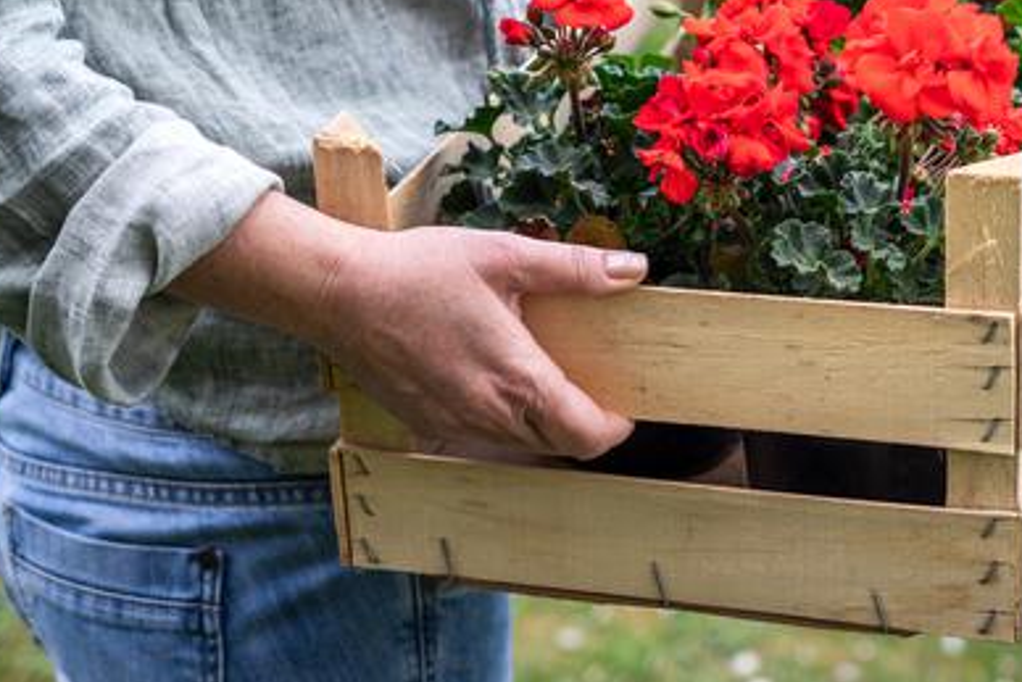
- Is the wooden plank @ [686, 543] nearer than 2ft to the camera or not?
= no
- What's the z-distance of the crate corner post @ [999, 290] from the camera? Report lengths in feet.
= 4.0
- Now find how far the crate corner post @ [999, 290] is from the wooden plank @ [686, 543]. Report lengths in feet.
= 0.6
